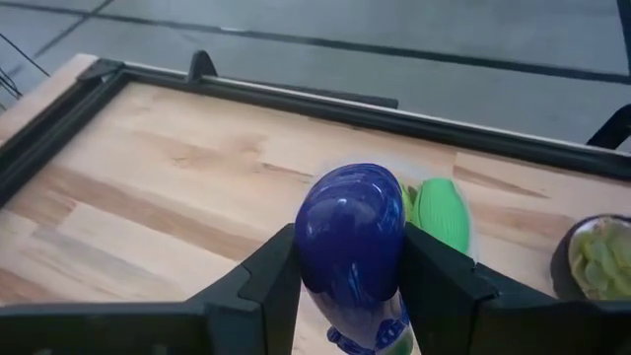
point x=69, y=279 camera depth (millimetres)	361
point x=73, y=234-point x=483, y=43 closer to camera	point x=73, y=234
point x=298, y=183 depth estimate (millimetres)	400
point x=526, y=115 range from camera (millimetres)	1504
